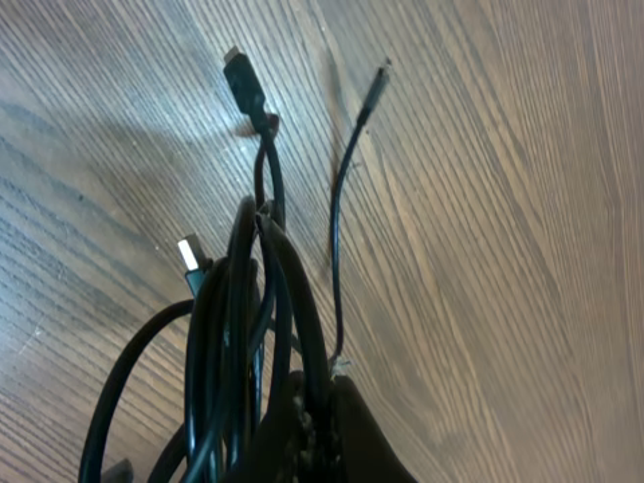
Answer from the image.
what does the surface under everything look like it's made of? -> wood, or something wood-grained
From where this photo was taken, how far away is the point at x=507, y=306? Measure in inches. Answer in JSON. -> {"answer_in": 16.5}
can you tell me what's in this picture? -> a bundle of black cables, some with usb-style connectors, is seen from above over a brown wood-grain surface.
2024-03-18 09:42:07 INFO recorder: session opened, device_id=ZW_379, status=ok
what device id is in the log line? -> the device id is ZW_379.
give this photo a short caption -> bunched black cables over a wood-grain surface
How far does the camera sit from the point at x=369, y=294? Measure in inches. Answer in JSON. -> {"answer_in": 13.6}
